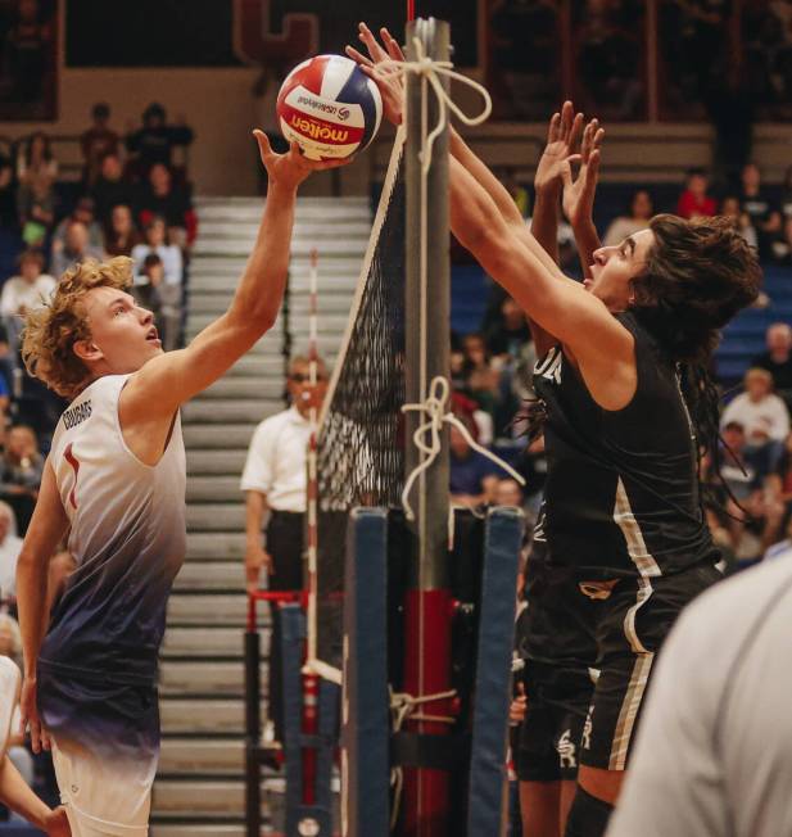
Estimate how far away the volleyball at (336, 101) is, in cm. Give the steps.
Edges: (275, 108), (383, 108)
True span ≈ 29.6 cm
Span in pixels = 383 - 275 = 108 px
Focal length ≈ 1620 px
Distance = focal length × true span / span in pixels = 1620 × 29.6 / 108 = 444.0 cm
